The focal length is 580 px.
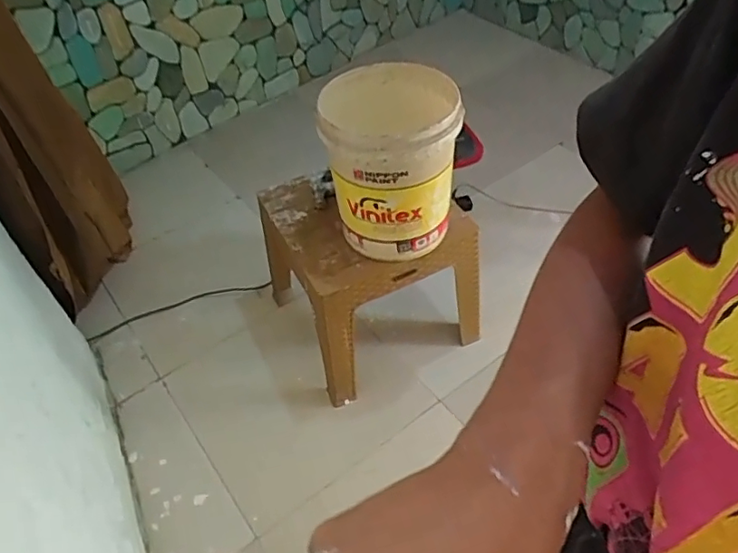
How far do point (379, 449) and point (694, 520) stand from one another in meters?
1.369

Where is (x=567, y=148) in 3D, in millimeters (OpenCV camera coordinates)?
(854, -553, 2483)

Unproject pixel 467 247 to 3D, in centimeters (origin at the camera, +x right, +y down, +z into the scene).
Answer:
(25.2, -7.3, 147.6)

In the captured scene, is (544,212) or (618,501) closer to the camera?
(618,501)

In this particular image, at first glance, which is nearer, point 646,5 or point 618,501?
point 618,501

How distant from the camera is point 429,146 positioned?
45.68 inches

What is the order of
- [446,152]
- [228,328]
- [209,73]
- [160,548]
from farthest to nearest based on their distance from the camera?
[209,73], [228,328], [160,548], [446,152]

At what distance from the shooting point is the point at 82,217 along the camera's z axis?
5.839 ft

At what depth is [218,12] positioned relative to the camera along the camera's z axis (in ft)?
6.515

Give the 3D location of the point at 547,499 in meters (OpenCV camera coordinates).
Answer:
(0.072, 0.090, 0.232)

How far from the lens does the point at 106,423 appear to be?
4.980 ft

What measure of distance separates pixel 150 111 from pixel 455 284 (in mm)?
1368

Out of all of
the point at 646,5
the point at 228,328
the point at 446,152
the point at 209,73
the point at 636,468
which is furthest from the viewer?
the point at 646,5

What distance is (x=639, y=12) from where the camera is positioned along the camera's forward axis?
249.9 centimetres

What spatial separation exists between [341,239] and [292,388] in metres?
0.505

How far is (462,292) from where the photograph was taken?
5.217 ft

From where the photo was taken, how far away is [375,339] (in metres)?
1.817

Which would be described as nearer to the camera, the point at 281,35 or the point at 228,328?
the point at 228,328

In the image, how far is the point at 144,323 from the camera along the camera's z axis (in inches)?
69.60

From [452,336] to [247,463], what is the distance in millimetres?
764

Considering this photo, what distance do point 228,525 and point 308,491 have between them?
0.211 m

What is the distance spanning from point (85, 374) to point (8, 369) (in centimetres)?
54.8

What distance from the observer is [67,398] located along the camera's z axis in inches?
49.92
